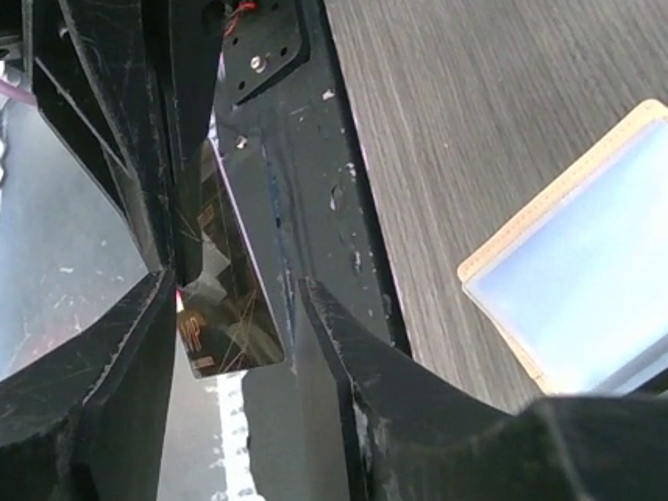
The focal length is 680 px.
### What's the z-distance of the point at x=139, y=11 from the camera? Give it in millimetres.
157

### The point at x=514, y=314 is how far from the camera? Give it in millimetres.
278

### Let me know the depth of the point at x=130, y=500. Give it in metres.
0.095

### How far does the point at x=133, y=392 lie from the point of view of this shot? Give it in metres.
0.097

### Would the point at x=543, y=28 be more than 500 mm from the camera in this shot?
No

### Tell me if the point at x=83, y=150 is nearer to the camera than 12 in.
Yes

